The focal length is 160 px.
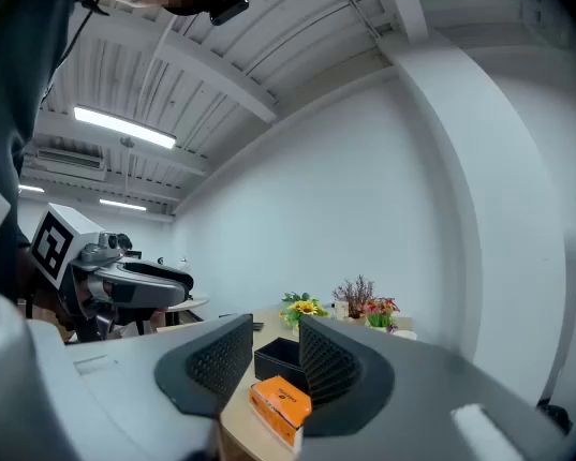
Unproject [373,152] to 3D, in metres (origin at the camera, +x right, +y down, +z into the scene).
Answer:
(0.632, -0.573, 1.070)

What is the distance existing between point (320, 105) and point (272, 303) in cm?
200.5

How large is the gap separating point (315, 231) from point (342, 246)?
26.2 cm

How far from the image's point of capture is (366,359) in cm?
5.4

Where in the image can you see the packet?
(281,409)

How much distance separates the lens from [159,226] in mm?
4299

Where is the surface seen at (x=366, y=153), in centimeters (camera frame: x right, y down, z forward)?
(58.8, -57.5, 110.5)

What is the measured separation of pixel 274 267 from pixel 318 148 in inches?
47.30

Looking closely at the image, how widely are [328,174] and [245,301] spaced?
1.655 meters

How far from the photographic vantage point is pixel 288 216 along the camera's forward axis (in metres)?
1.535

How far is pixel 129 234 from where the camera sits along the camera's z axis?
3.595m

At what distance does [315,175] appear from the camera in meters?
1.376

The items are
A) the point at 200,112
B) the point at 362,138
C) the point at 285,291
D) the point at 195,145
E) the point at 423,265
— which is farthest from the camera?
the point at 195,145

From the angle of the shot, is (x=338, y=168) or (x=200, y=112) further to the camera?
(x=200, y=112)

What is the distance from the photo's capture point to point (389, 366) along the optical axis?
0.146 feet

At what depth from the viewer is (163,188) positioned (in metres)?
3.443

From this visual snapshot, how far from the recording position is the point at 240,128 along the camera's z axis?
80.36 inches

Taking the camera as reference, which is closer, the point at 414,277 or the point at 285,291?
the point at 414,277
